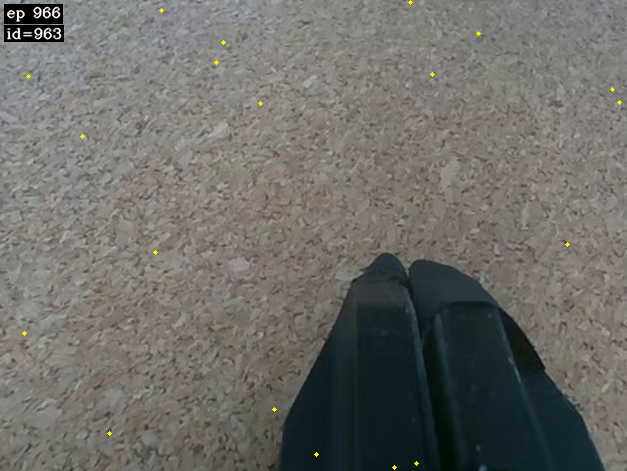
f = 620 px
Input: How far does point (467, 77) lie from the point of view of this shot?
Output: Point (467, 77) sits about 14.2 centimetres away.
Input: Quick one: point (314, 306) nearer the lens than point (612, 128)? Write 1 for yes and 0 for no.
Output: 1
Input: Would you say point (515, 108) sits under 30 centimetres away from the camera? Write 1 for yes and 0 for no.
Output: 1
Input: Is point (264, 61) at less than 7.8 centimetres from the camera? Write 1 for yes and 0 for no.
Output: 0
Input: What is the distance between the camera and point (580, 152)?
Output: Estimated at 12.6 centimetres.
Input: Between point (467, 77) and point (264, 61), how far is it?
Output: Around 4.8 centimetres, point to point.
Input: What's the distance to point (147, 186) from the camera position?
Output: The depth is 12.3 centimetres.
